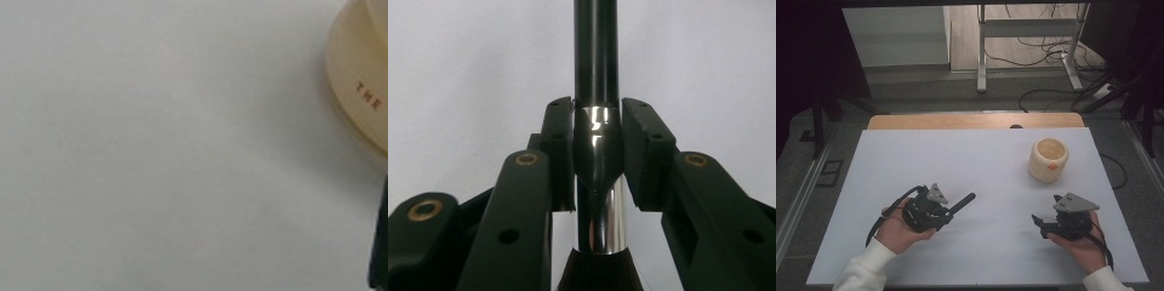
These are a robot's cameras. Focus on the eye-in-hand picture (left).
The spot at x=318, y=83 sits 22.5 cm from the camera.
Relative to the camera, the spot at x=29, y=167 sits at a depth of 16.8 cm.
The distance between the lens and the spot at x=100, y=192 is 16.7 cm.
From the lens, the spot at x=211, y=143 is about 19.2 cm away.
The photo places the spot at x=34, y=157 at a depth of 17.0 cm.
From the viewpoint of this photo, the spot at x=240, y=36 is 23.4 cm away.
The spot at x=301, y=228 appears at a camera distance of 17.7 cm.
